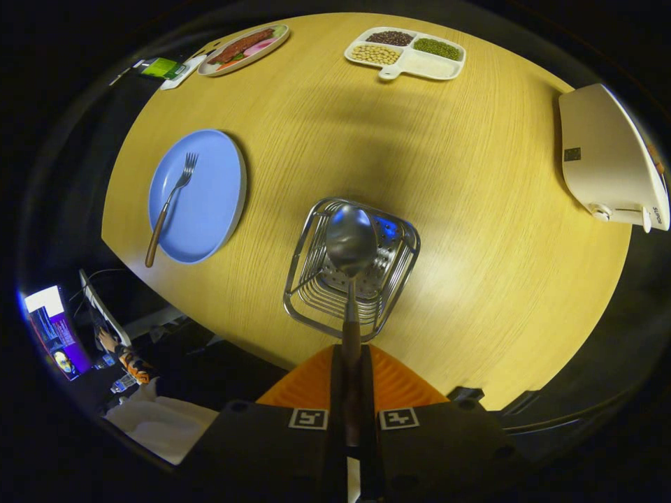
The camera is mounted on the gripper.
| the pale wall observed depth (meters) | not in view |
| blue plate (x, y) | (213, 202) |
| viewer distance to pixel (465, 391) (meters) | 0.239 |
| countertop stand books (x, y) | countertop stand books not visible |
